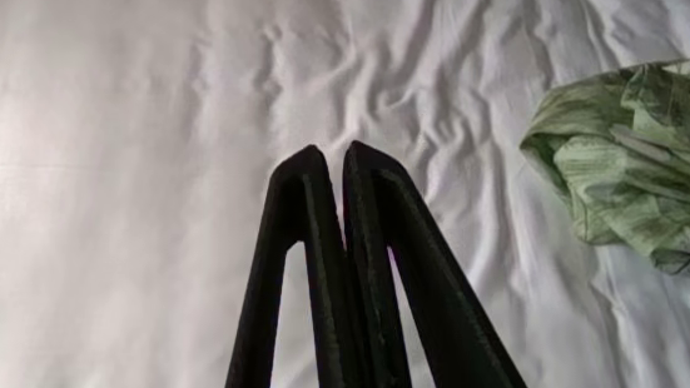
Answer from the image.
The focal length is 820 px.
how far is it the point at x=539, y=317 to the point at x=167, y=18
In millimetres, please.

428 millimetres

Is the point at x=167, y=18 or the point at x=688, y=164 the nearer one?

The point at x=688, y=164

From this vantage point, how far off is the point at x=531, y=250, in millimetres?

632 millimetres

The point at x=92, y=316 is how far from the camera, in millimetres?

566 millimetres

How distant is the point at x=688, y=164 from the point at x=417, y=107, in millimetres?

216 millimetres

which is deeper the point at x=417, y=107 or the point at x=539, y=317

The point at x=417, y=107

Estimate the true distance between the point at x=79, y=259 and the point at x=92, y=316. In millimetres, please.

50 millimetres

Does the point at x=79, y=259 lie beyond 270 millimetres of the camera?

Yes

